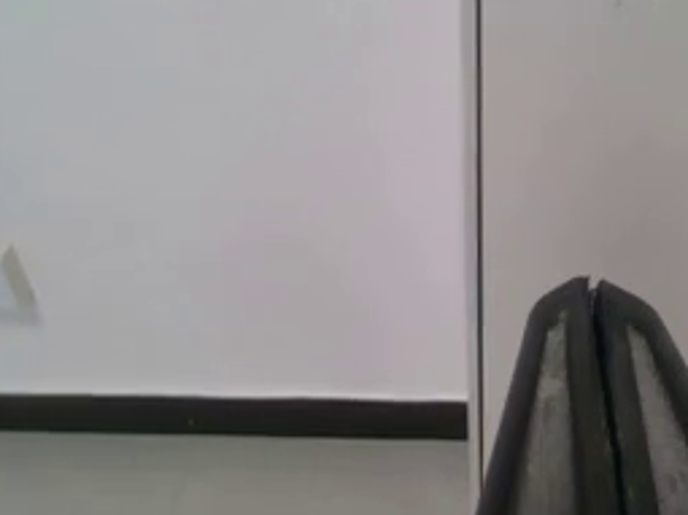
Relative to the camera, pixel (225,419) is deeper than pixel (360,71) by 0.3 m.
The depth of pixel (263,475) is 1.3 m.
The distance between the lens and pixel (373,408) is 1.2 m.
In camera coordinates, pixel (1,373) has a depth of 1.3 m.
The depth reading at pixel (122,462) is 1.3 m.
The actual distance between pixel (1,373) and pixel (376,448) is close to 0.5 m.
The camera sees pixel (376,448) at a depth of 1.3 m.
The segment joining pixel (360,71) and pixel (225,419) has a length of 0.6 m.
